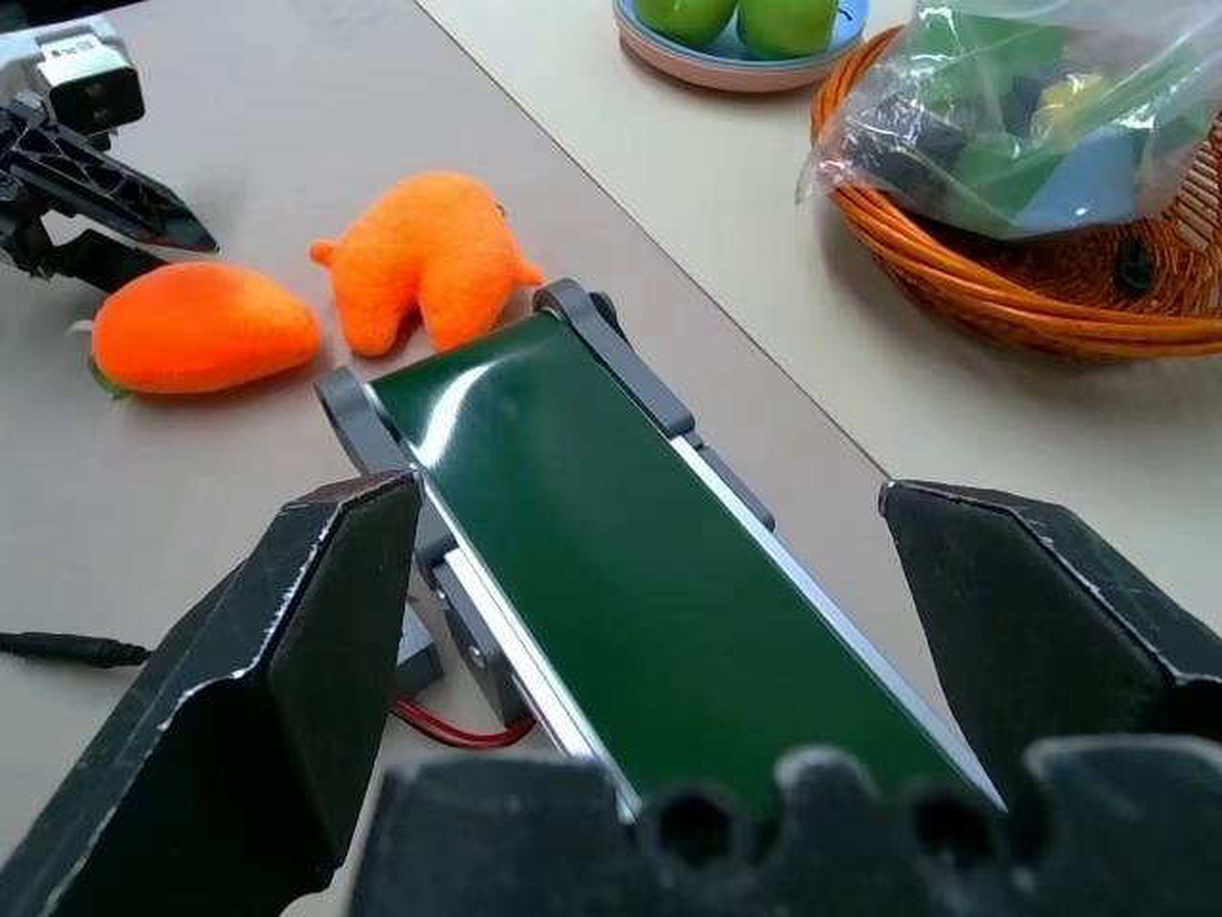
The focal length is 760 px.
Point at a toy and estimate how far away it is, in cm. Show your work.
Position in the image: (434, 247)
Opposite edges: (342, 321), (503, 219)
Span in the image = sqrt((503 - 342)^2 + (321 - 219)^2) = 191 px
Real span ≈ 9.1 cm
Depth = focal length * real span / span in the image = 760 * 9.1 / 191 = 36.2 cm
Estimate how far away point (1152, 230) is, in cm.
40.1
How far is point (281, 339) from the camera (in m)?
0.326
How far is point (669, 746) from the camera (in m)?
0.204
